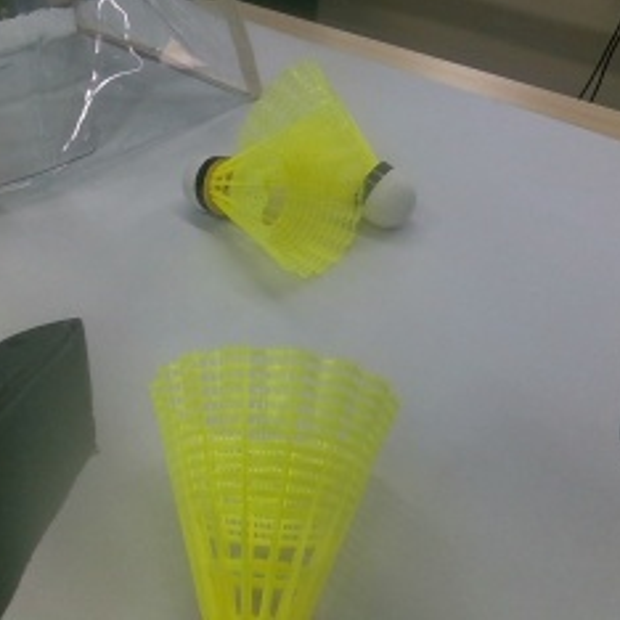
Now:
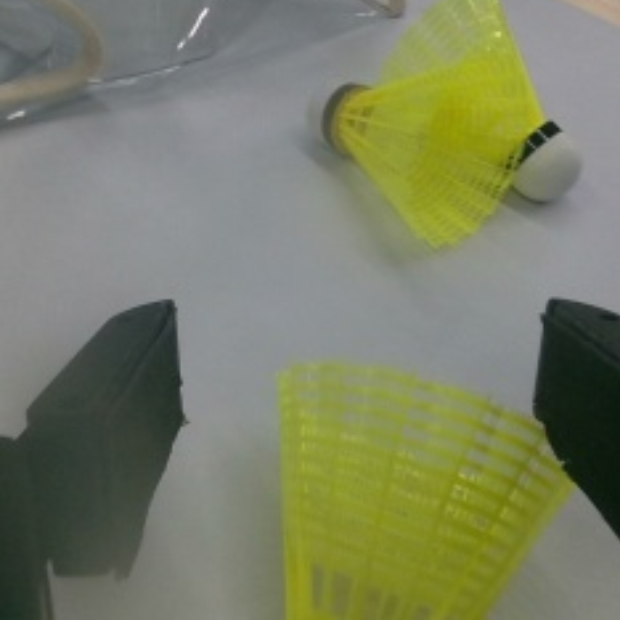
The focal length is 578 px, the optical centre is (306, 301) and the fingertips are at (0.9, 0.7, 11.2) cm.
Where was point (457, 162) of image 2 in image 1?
[314, 206]
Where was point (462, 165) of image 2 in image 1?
[319, 208]
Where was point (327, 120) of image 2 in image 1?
[199, 189]
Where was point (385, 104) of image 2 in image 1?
[241, 168]
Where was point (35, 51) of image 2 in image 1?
out of view
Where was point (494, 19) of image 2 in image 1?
[321, 90]
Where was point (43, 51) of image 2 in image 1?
out of view
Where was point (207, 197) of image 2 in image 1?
[103, 268]
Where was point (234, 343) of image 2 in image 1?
[136, 381]
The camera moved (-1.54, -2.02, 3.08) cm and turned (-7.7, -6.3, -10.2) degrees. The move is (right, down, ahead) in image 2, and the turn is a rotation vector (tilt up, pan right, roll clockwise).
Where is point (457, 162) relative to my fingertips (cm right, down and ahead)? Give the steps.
Same point in image 1: (314, 206)
Lens distortion: small
Without the rotation = (314, 206) rotated by (7.7, 6.3, 10.2) degrees = (404, 132)
Parallax in x = 404 - 457 = -53 px
Pixels from centre = 404 - 306 = 98 px
Depth = (focal length × move right - pixels from centre × move ahead) / parallax = (578 × (-1.54) - 98 × 3.08) / (-53) = (-890.12 - 301.84) / (-53) = -1191.96 / (-53) = 22.5 cm
Right of the camera = (x - centre x) × depth / focal length = (457 - 306) × 22.5 / 578 = 5.9 cm
Down from the camera = (y - centre y) × depth / focal length = (162 - 301) × 22.5 / 578 = -5.4 cm
From the fingertips = (right, down, depth) - fingertips = (5.9, -5.4, 22.5) - (0.9, 0.7, 11.2) = (5.0, -6.1, 11.3) cm
Between the fingers? no
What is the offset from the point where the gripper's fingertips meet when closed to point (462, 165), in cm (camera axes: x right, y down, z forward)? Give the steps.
Same point in image 1: (319, 208)
Lens distortion: small
Without the rotation = (319, 208) rotated by (7.7, 6.3, 10.2) degrees = (408, 135)
Parallax in x = 408 - 462 = -54 px
Pixels from centre = 408 - 306 = 102 px
Depth = (focal length × move right - pixels from centre × move ahead) / parallax = (578 × (-1.54) - 102 × 3.08) / (-54) = (-890.12 - 314.16) / (-54) = -1204.28 / (-54) = 22.3 cm
Right of the camera = (x - centre x) × depth / focal length = (462 - 306) × 22.3 / 578 = 6.0 cm
Down from the camera = (y - centre y) × depth / focal length = (165 - 301) × 22.3 / 578 = -5.2 cm
From the fingertips = (right, down, depth) - fingertips = (6.0, -5.2, 22.3) - (0.9, 0.7, 11.2) = (5.1, -5.9, 11.1) cm
Between the fingers? no
